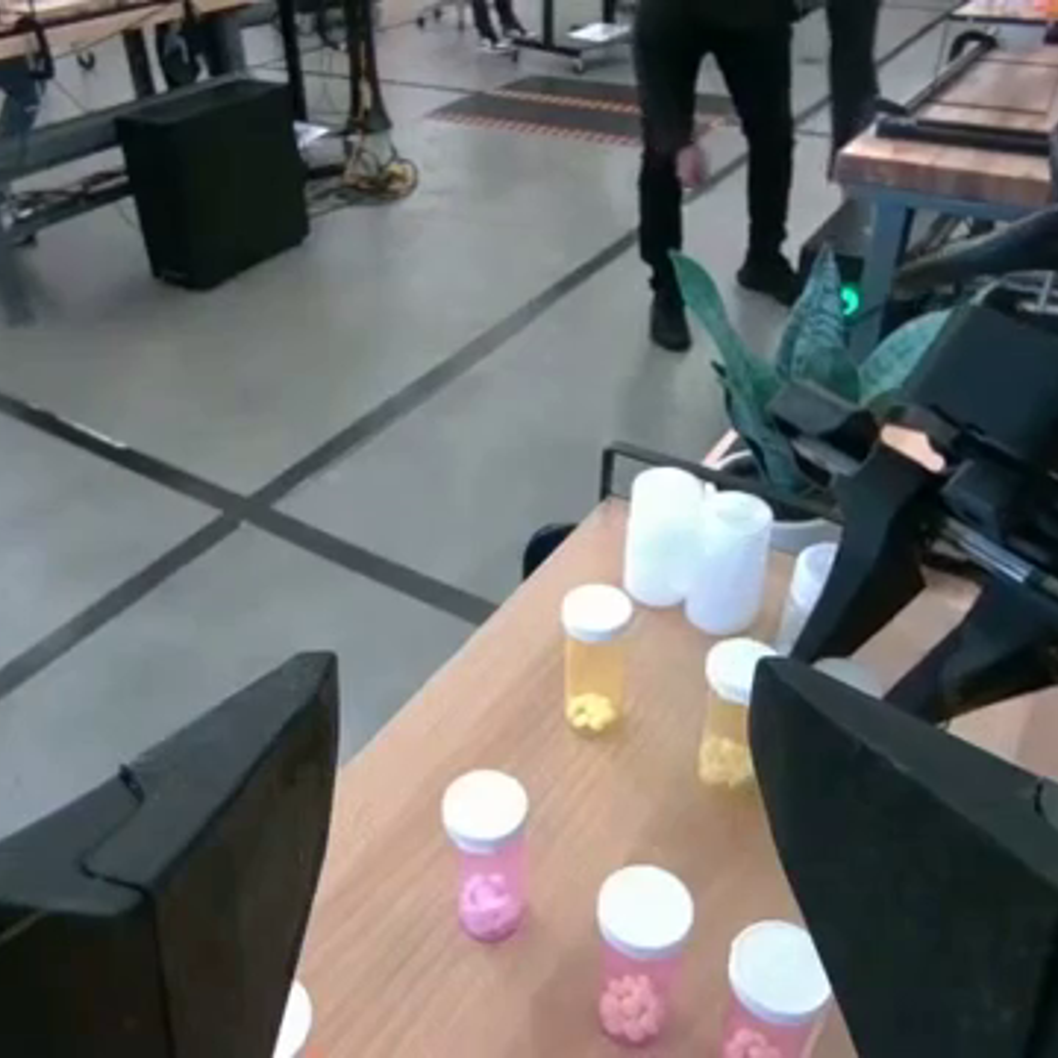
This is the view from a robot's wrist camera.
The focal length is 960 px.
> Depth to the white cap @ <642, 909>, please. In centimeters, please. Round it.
27 centimeters.
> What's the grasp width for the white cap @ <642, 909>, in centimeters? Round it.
3 centimeters.
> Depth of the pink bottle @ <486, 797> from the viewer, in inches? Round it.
12 inches.
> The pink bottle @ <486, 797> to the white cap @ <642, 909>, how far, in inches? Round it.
2 inches.
